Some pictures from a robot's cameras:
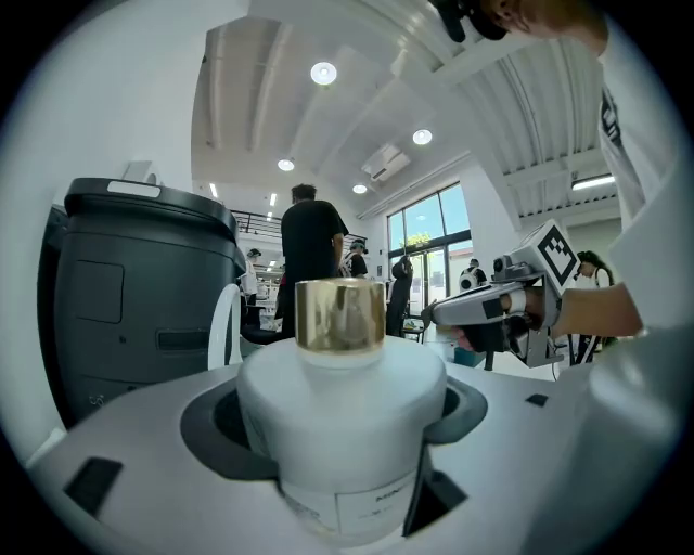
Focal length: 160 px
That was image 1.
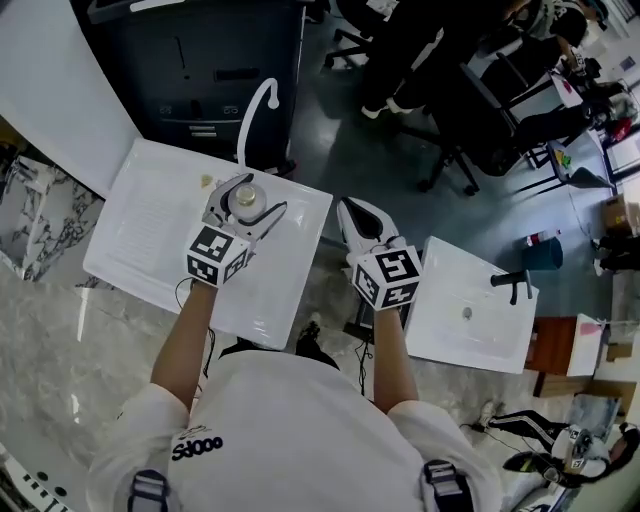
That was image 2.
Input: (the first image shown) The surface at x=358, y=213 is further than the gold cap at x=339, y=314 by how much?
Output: approx. 21.6 ft
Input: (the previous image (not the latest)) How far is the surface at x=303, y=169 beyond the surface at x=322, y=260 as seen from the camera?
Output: approx. 13.3 ft
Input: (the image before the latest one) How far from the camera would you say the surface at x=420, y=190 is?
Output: approx. 16.0 ft
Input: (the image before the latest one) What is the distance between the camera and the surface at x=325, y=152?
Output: approx. 14.9 ft
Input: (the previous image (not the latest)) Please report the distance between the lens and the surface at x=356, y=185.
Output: approx. 17.9 ft
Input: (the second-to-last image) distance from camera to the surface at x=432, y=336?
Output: approx. 9.7 ft
